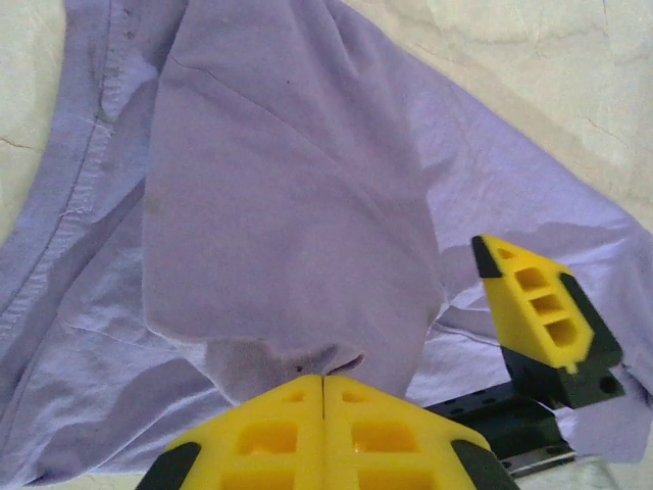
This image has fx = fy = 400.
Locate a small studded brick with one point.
no small studded brick in this image
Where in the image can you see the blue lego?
no blue lego in this image
